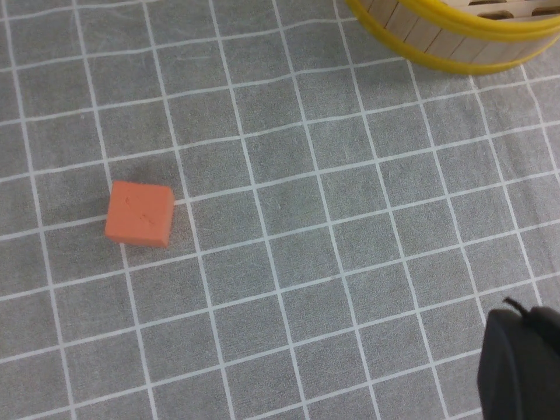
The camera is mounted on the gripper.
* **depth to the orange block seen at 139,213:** 353mm
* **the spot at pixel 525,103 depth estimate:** 446mm
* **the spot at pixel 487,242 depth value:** 414mm
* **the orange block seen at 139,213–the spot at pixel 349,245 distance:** 155mm
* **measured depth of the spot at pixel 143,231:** 350mm
